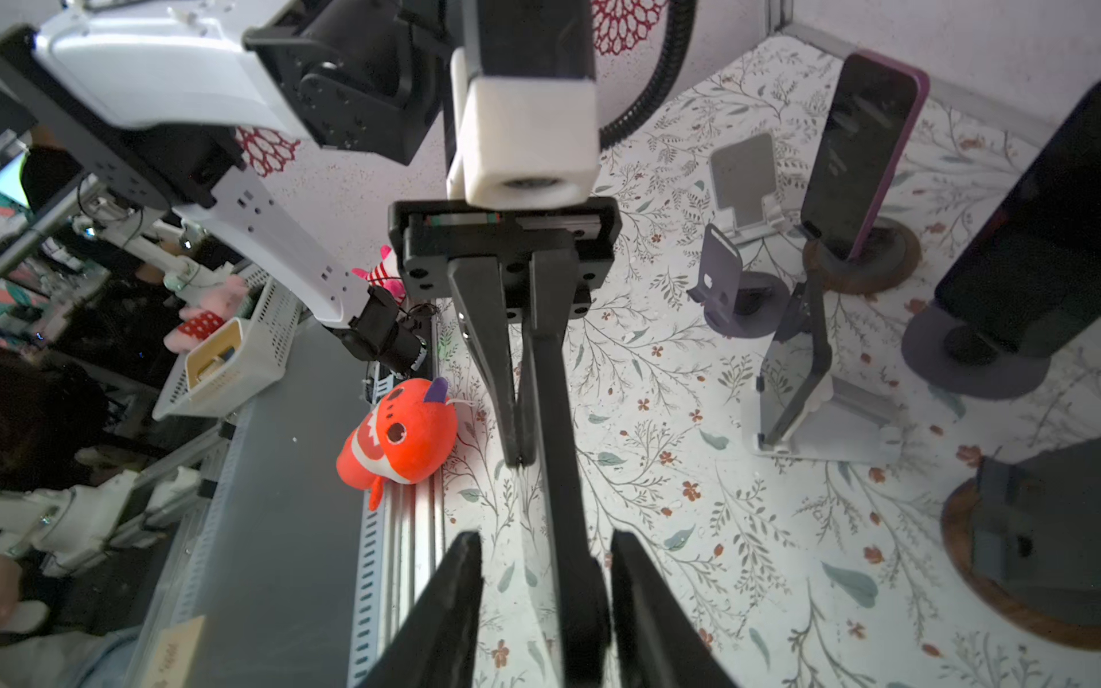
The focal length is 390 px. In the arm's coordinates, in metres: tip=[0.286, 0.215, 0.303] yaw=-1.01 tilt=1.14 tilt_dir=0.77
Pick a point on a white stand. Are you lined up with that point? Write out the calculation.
White stand: pixel (843, 428)
Where the gripper would land if lowered vertically: (542, 553)
Error right in the image: about 0.142 m
Error up in the image: about 0.110 m
Image right, in the arm's axes = (cos(yaw), sin(yaw)) = (cos(-1.01), sin(-1.01)) = (0.532, -0.847)
Image up, in the arm's axes = (-sin(yaw), cos(yaw)) = (0.847, 0.532)
Move = error right * image right + error up * image up = 0.142 * (0.532, -0.847) + 0.110 * (0.847, 0.532) = (0.169, -0.062) m
New position = tip + move = (0.286, 0.215) + (0.169, -0.062) = (0.455, 0.153) m
Distance to move = sqrt(0.169^2 + (-0.062)^2) = 0.180 m
Lined up (within 0.02 m)? 0.180 >= 0.02, so no
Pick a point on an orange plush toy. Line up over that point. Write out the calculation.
Orange plush toy: pixel (399, 445)
Where the gripper would land if lowered vertically: (542, 553)
Error right in the image: about -0.277 m
Error up in the image: about 0.146 m
Image right, in the arm's axes = (cos(yaw), sin(yaw)) = (cos(-1.01), sin(-1.01)) = (0.532, -0.847)
Image up, in the arm's axes = (-sin(yaw), cos(yaw)) = (0.847, 0.532)
Move = error right * image right + error up * image up = -0.277 * (0.532, -0.847) + 0.146 * (0.847, 0.532) = (-0.024, 0.312) m
New position = tip + move = (0.286, 0.215) + (-0.024, 0.312) = (0.262, 0.527) m
Distance to move = sqrt((-0.024)^2 + 0.312^2) = 0.313 m
Already lined up (within 0.02 m)? 0.313 >= 0.02, so no
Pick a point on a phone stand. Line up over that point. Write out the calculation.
Phone stand: pixel (754, 313)
Where the gripper would land if lowered vertically: (542, 553)
Error right in the image: about 0.115 m
Error up in the image: about 0.241 m
Image right, in the arm's axes = (cos(yaw), sin(yaw)) = (cos(-1.01), sin(-1.01)) = (0.532, -0.847)
Image up, in the arm's axes = (-sin(yaw), cos(yaw)) = (0.847, 0.532)
Move = error right * image right + error up * image up = 0.115 * (0.532, -0.847) + 0.241 * (0.847, 0.532) = (0.265, 0.031) m
New position = tip + move = (0.286, 0.215) + (0.265, 0.031) = (0.551, 0.246) m
Distance to move = sqrt(0.265^2 + 0.031^2) = 0.267 m
Already lined up (within 0.02 m)? 0.267 >= 0.02, so no
